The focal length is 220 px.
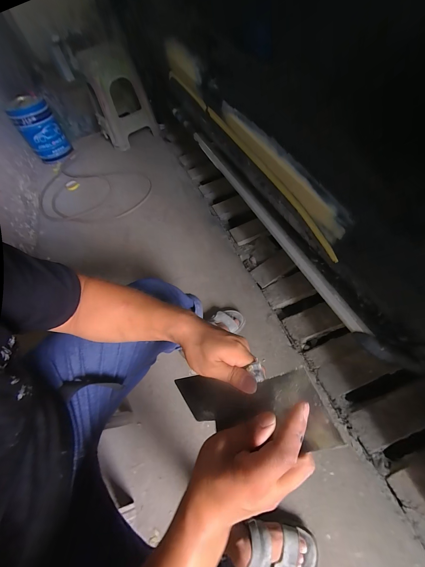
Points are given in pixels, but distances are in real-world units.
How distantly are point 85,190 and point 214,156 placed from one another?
3.039 ft

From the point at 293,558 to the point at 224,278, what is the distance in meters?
0.823

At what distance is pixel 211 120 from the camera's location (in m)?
0.851

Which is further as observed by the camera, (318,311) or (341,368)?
(318,311)

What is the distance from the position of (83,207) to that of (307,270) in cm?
136.8

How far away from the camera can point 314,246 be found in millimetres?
637

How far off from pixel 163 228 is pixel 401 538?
1337 mm

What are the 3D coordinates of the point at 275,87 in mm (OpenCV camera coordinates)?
(203, -628, 716)

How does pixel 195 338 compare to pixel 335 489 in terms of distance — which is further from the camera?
pixel 335 489

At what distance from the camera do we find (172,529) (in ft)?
0.664

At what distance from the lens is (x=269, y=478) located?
0.182 metres

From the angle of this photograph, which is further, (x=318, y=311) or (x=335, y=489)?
(x=318, y=311)

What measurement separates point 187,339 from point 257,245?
35.64 inches

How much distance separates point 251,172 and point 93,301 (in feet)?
2.233

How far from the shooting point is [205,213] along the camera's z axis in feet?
4.046

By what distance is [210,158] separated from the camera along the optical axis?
3.518 feet

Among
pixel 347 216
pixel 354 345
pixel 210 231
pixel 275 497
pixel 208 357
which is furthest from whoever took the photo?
pixel 210 231

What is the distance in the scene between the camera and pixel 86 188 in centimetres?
145.7

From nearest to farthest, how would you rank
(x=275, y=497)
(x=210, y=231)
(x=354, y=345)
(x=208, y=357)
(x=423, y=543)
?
(x=275, y=497) → (x=208, y=357) → (x=423, y=543) → (x=354, y=345) → (x=210, y=231)

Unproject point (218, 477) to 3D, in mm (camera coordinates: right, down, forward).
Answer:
(6, 172, 198)

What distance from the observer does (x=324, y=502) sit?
575mm

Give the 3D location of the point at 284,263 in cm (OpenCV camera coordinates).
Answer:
(34.0, -9.3, 105.0)

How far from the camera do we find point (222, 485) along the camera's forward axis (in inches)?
7.62
